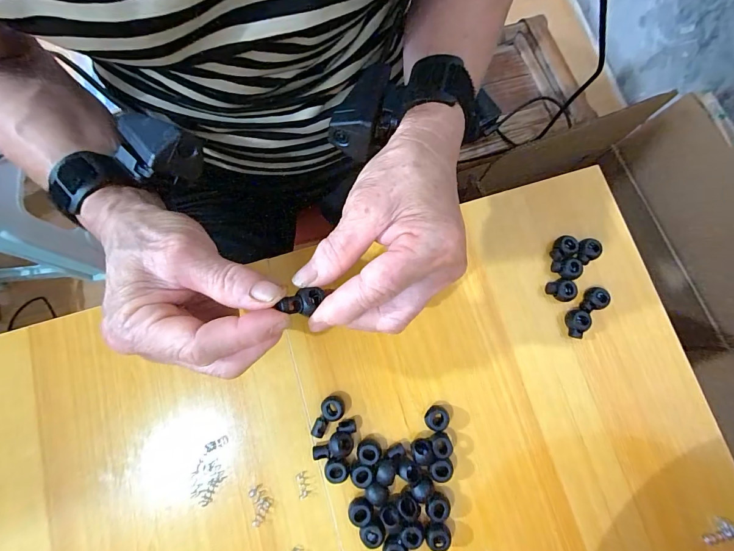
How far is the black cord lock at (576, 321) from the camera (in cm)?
26.9
